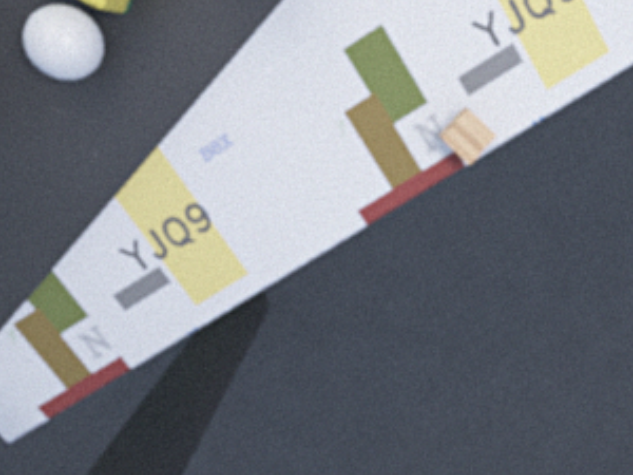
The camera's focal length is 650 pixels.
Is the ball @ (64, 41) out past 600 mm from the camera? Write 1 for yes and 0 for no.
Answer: 0
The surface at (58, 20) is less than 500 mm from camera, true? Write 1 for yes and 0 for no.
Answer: 1
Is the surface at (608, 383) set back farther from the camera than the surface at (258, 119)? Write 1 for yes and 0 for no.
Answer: 1
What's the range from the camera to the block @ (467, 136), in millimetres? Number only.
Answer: 398
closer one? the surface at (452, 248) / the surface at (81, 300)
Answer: surface at (81, 300)
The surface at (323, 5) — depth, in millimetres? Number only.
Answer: 414
